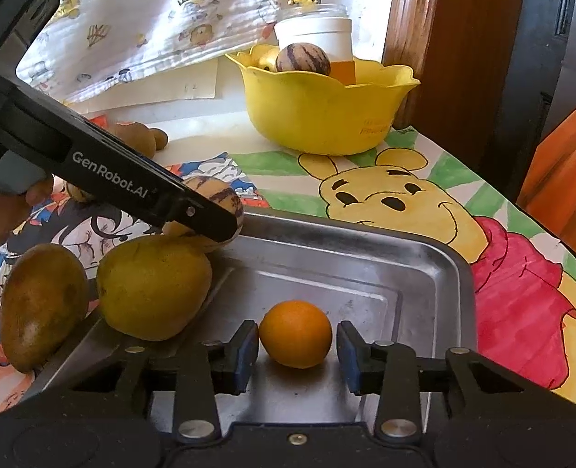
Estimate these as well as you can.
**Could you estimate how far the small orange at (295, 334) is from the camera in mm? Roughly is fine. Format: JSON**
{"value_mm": 139}

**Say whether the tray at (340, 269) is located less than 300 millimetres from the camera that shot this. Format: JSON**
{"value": true}

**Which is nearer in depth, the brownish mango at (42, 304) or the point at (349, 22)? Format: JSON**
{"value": "brownish mango at (42, 304)"}

